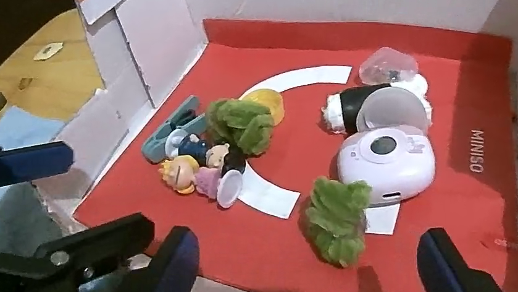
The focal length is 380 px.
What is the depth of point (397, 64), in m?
0.250
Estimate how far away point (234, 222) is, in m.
0.198
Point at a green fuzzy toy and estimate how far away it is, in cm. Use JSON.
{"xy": [334, 215], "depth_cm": 16.9}
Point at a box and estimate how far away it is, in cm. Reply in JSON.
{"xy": [210, 14], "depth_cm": 30.3}
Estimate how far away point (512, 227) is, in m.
0.167
